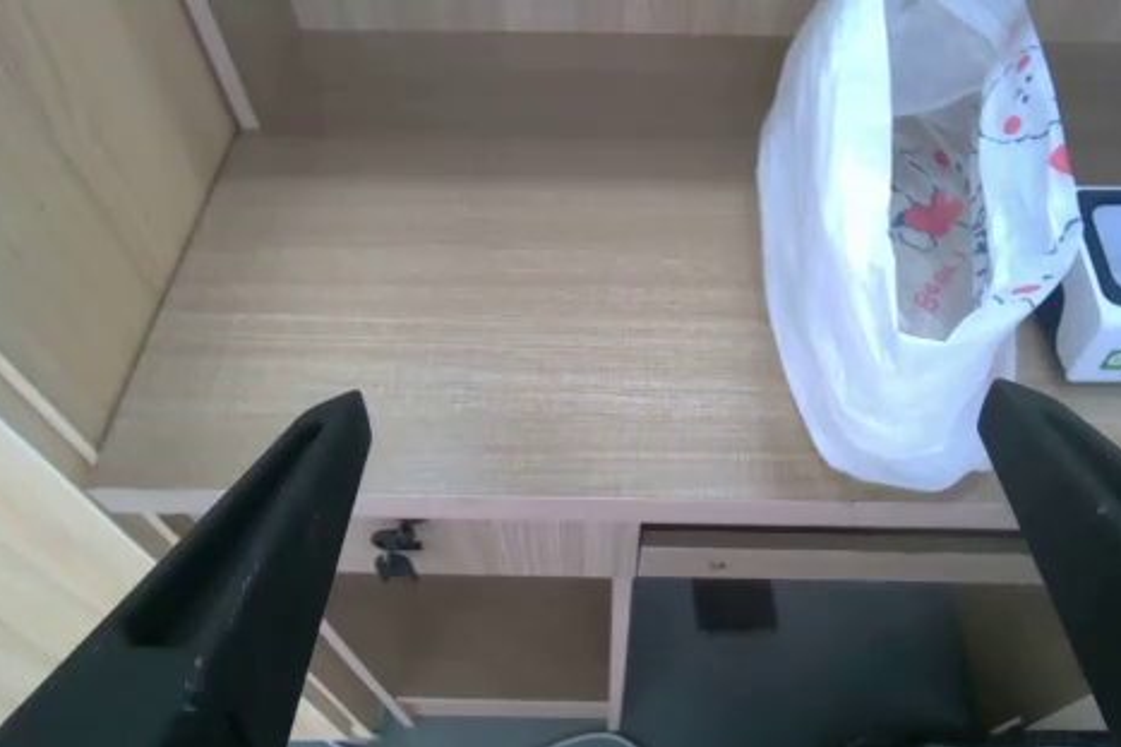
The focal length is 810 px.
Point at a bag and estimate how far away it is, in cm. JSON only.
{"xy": [915, 176], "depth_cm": 54.4}
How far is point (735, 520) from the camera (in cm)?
43.7
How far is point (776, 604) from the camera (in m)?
1.092
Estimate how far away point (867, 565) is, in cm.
52.3
